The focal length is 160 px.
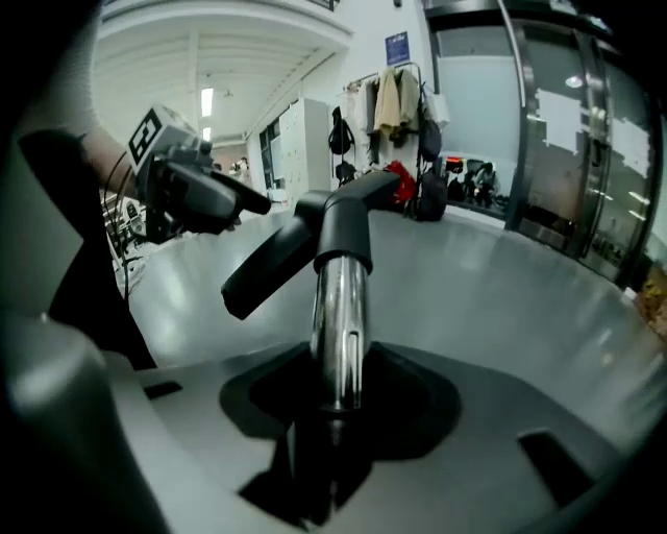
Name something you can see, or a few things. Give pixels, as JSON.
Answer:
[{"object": "polished chrome metal wand", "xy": [340, 324]}]

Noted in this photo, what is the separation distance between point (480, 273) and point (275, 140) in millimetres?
5839

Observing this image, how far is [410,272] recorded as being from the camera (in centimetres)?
60.7

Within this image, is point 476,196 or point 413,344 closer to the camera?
point 413,344

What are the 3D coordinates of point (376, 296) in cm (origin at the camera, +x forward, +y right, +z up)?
(49.7, 12.4, -10.7)

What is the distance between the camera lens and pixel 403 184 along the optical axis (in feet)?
4.165

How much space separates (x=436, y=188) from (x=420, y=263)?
2.908 feet

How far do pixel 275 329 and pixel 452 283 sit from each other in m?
0.639

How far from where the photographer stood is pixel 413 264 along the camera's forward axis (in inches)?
25.98

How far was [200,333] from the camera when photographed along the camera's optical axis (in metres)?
0.355

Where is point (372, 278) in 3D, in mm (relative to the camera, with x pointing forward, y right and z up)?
(581, 127, -57)

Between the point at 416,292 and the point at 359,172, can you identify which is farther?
the point at 359,172

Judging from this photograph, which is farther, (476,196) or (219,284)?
(476,196)

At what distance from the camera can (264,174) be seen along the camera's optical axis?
528.1cm

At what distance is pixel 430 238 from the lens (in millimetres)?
921

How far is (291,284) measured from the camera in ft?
1.841

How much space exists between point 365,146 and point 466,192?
1255 millimetres

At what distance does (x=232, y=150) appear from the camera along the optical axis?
4786 mm
